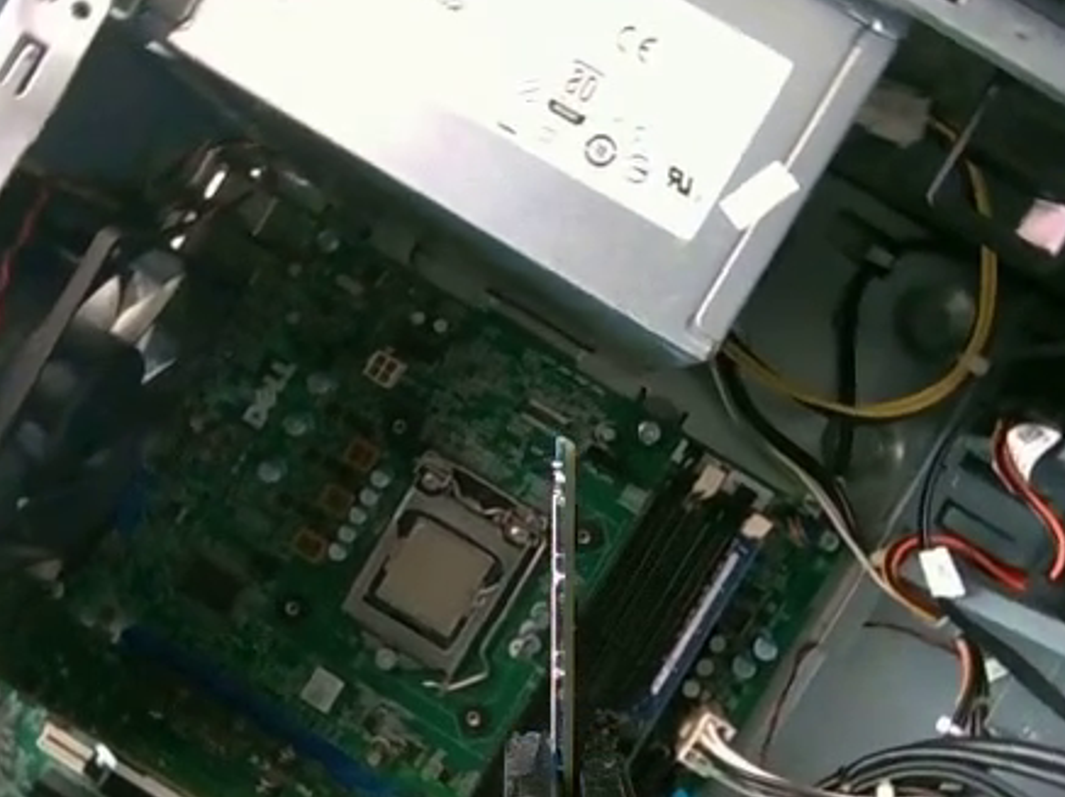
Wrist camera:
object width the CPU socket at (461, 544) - 4.9 cm
